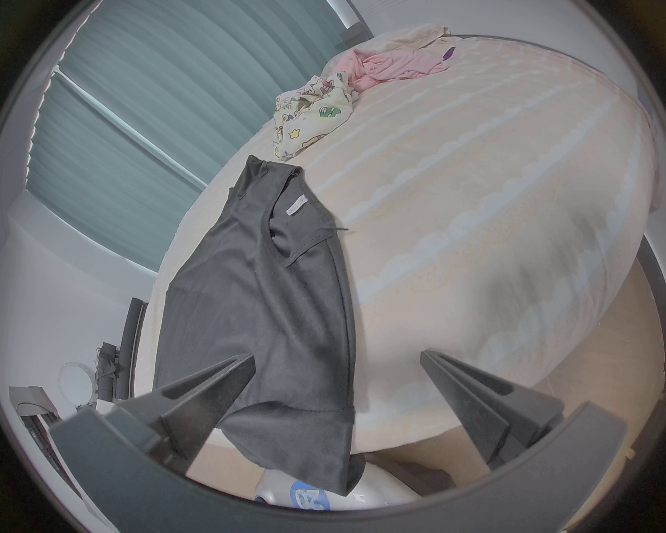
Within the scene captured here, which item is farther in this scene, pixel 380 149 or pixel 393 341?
pixel 380 149

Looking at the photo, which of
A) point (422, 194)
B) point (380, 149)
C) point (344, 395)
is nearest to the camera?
point (344, 395)

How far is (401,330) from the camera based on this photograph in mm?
105

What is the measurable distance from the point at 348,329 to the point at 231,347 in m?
0.145

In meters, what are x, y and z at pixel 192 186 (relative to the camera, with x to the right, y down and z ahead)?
(-1.316, -0.758, 1.337)

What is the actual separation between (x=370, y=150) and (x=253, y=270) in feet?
0.702

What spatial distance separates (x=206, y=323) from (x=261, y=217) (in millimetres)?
183

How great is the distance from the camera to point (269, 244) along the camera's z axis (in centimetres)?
22.0

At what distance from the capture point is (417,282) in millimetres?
111

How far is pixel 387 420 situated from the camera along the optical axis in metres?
0.089

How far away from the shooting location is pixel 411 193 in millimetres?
142

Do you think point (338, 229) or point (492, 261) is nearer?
point (492, 261)

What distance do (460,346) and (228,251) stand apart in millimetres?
321

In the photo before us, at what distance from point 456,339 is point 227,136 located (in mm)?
1812

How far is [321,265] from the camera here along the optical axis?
0.155m

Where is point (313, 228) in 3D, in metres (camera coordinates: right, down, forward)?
(-0.020, -0.040, 0.187)

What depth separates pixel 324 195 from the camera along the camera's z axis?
8.19 inches

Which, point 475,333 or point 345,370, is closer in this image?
point 475,333

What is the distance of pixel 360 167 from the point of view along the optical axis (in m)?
0.197

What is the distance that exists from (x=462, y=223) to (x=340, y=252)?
0.316 feet

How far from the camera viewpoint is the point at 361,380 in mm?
105

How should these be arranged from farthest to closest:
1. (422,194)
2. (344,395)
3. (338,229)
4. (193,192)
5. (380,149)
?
(193,192) → (380,149) → (338,229) → (422,194) → (344,395)

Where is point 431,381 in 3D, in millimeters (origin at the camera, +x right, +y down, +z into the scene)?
(58, 67, 86)
